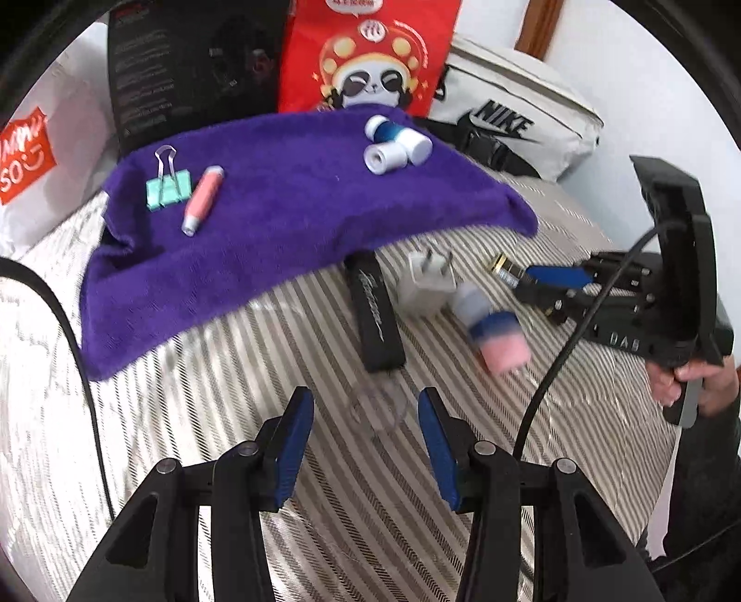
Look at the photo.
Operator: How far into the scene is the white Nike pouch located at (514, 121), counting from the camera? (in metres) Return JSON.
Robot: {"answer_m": 0.314}
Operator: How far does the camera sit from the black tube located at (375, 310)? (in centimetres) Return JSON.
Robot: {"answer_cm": 16.9}
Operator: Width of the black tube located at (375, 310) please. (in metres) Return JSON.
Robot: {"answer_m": 0.024}
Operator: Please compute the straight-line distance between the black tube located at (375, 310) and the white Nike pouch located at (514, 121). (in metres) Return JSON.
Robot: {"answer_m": 0.407}
